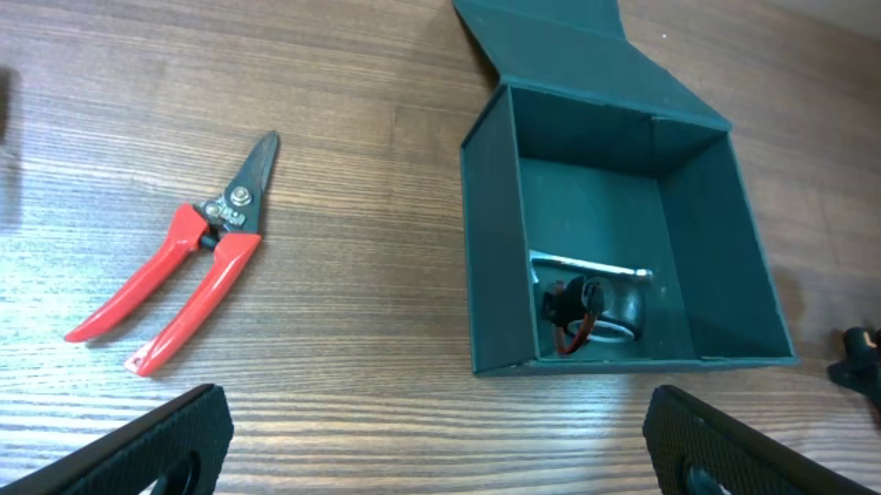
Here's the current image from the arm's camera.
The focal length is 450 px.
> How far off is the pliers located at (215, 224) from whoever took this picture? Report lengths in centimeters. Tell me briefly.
About 27.0 centimeters from the camera.
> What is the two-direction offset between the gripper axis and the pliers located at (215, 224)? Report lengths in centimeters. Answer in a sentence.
Move 13.7 centimeters left and 3.4 centimeters down.
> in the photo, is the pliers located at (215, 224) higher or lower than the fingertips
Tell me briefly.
The pliers located at (215, 224) is higher in the photo.
